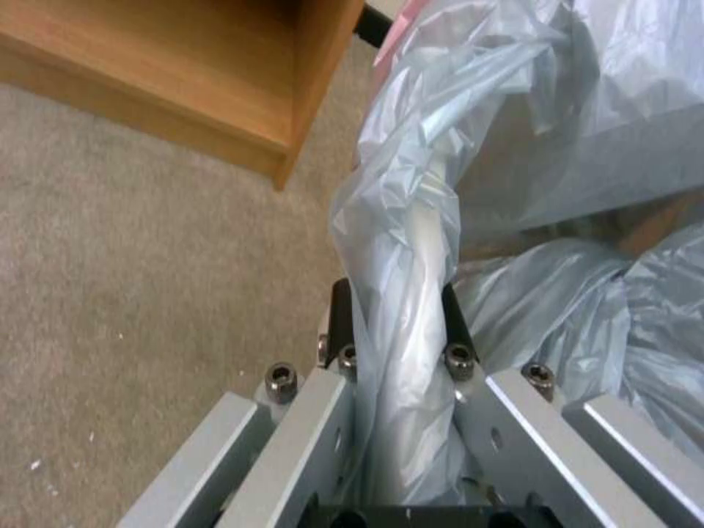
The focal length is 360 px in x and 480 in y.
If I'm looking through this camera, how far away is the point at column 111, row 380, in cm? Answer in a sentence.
The point at column 111, row 380 has a depth from the camera of 33.9 centimetres.
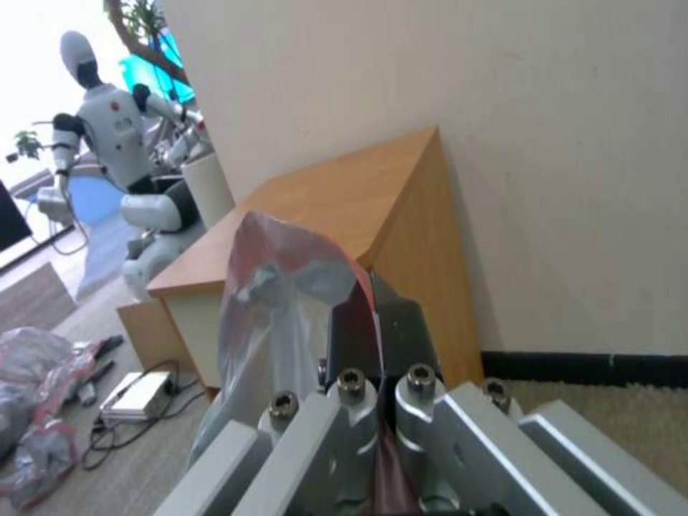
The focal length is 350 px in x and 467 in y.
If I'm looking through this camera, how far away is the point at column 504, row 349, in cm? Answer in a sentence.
The point at column 504, row 349 has a depth from the camera of 74.3 centimetres.
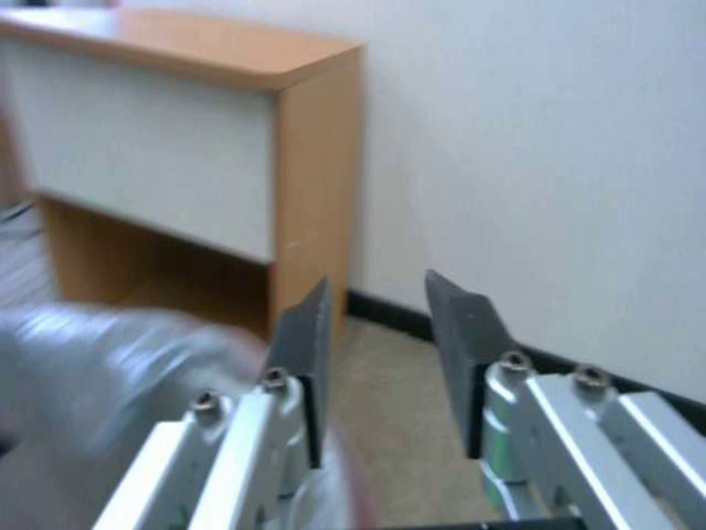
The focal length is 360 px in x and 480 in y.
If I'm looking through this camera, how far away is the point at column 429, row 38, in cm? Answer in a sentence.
The point at column 429, row 38 has a depth from the camera of 59.5 centimetres.
